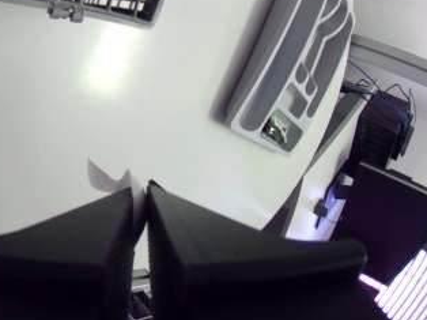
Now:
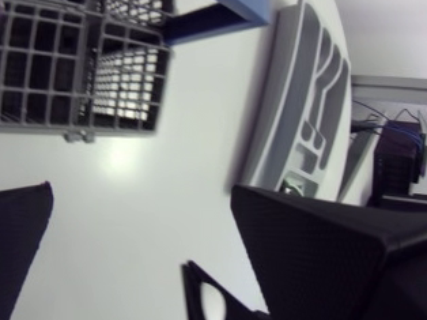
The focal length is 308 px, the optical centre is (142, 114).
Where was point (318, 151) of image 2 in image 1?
[309, 98]
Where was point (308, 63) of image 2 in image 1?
[314, 6]
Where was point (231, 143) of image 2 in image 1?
[224, 67]
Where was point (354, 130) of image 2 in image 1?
[343, 89]
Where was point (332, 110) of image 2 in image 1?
[328, 61]
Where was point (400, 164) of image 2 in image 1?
[382, 135]
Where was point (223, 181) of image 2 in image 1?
[210, 104]
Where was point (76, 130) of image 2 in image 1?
[63, 4]
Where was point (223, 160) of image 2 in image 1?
[213, 82]
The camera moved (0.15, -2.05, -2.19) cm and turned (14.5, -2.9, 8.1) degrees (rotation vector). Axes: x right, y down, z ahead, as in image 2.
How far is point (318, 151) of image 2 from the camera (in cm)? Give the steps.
Match in image 1: (309, 98)
Lens distortion: too large to triangulate
Estimated depth: about 54.2 cm
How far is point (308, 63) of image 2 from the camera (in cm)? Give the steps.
Match in image 1: (314, 6)
Lens distortion: too large to triangulate
Estimated depth: about 49.2 cm
